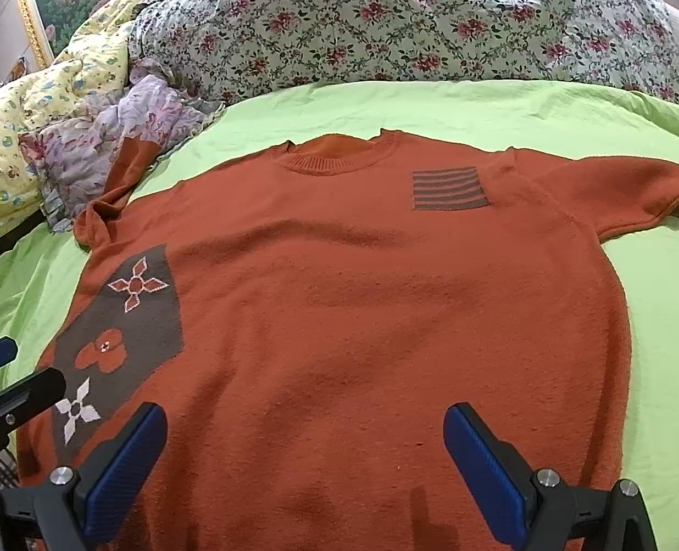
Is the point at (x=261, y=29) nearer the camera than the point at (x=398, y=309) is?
no

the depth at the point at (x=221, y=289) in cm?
23 cm

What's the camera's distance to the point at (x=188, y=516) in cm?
12 cm

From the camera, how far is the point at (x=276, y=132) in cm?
54 cm

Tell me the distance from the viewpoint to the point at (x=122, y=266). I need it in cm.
26 cm

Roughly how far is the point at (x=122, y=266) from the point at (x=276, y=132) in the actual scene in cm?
38 cm

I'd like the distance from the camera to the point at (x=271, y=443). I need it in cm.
15 cm

